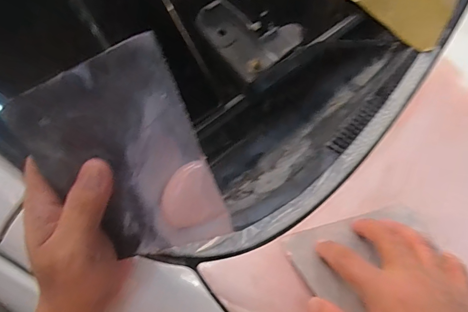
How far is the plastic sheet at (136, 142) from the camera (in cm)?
22.1
